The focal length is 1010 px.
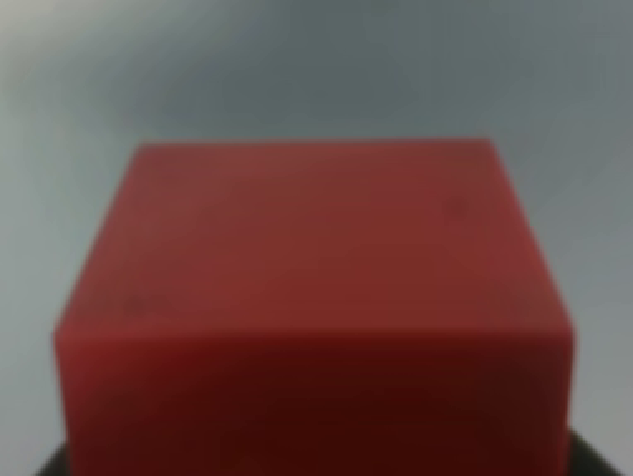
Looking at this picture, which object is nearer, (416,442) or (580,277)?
(416,442)

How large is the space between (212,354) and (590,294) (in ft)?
0.461

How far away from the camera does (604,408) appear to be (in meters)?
0.219

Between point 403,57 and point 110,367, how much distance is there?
0.395 feet

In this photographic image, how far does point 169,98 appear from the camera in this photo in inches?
7.49

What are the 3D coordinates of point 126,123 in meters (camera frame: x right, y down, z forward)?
(-0.036, -0.022, 0.191)

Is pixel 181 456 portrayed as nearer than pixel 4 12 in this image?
Yes

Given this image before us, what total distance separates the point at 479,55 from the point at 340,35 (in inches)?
1.05

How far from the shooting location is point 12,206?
0.195 metres

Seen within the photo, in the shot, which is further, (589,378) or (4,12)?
(589,378)

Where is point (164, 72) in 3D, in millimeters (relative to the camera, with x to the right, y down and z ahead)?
(-29, -31, 189)

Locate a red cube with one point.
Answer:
(315, 301)

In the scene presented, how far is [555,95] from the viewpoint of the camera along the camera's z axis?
0.195 meters

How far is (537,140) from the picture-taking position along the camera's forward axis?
0.199 meters

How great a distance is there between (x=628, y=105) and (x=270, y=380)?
13.4 cm

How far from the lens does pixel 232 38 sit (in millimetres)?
188

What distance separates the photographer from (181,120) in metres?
0.192

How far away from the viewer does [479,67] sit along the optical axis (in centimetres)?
19.3
